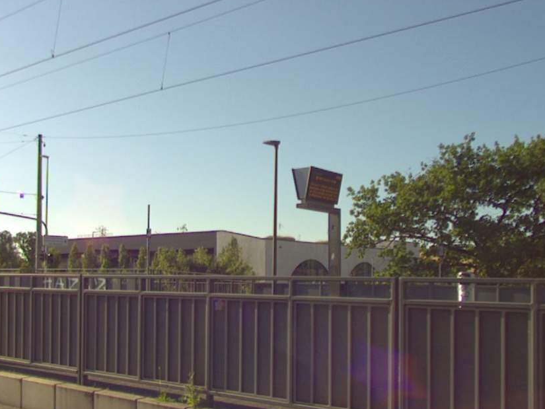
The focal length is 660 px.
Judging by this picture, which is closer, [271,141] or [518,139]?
[271,141]

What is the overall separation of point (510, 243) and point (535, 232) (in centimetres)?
234

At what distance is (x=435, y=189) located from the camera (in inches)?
1254

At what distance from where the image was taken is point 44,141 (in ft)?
157

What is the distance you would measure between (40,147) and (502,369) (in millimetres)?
48068

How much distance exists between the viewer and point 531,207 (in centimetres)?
3408

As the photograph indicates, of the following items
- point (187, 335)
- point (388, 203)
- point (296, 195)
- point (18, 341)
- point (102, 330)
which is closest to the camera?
point (187, 335)

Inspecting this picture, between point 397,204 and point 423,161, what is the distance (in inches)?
117

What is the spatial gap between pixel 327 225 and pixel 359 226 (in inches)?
667

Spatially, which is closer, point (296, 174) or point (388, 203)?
point (296, 174)

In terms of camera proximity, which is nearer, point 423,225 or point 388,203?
point 423,225

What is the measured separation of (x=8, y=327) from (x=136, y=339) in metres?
1.68

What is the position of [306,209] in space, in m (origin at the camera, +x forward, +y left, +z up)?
(16.44, -0.76, -0.13)

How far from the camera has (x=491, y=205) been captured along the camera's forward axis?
107ft

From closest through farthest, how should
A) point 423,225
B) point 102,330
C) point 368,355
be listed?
point 368,355 < point 102,330 < point 423,225

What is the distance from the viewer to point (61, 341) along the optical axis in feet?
18.6

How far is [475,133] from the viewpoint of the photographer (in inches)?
1264

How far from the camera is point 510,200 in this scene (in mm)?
31112

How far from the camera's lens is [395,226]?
110ft

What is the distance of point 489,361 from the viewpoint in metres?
3.75

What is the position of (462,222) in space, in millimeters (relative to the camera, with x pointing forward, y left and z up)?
(30188, -7912, -826)

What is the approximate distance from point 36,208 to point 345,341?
4657cm

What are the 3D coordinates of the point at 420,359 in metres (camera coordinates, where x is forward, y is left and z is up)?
(3.96, -0.83, -0.88)
